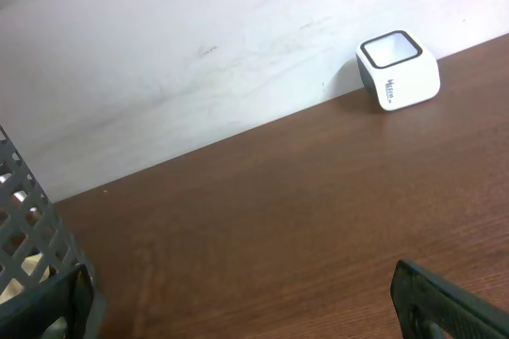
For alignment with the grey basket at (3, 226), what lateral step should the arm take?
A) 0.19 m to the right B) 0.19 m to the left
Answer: B)
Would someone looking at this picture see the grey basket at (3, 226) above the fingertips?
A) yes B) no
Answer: A)
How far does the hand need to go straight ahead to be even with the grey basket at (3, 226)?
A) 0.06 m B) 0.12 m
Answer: B)
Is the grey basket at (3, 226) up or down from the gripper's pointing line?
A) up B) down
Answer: B)
